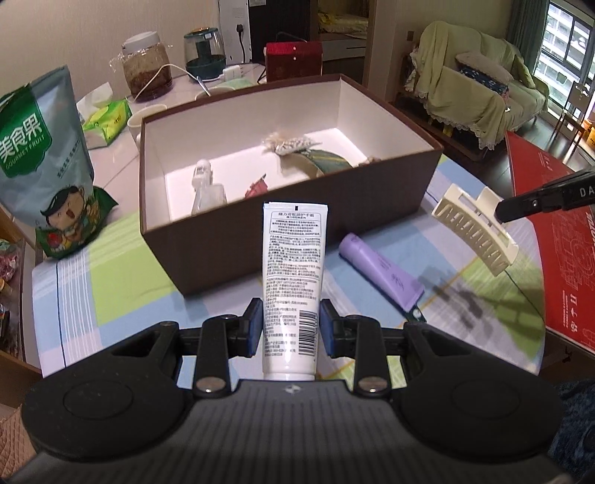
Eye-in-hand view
[request] Estimate how far from the lens the white tube at (292, 283) is. In cm, please. Answer in a sentence.
[reply] The depth is 15.1 cm.
[request] Does pixel (391, 308) lie beyond 20 cm of the camera? Return a boolean.
[reply] true
[request] How far from pixel (331, 294) is the brown box at (229, 248)? In cm, please. Tell me briefly.
[reply] About 12.1 cm, straight-line.
[request] Which one's nearer, pixel (91, 237) or the purple tube at (383, 276)? Answer in a sentence.
[reply] Pretty sure it's the purple tube at (383, 276).
[request] how about the brown box at (229, 248), is it farther than 14 cm from the camera
Return a boolean.
[reply] true
[request] Tell me the distance from the viewpoint to pixel (389, 91). In cm, please. Tell me briefly.
[reply] Roughly 192.1 cm from the viewpoint.
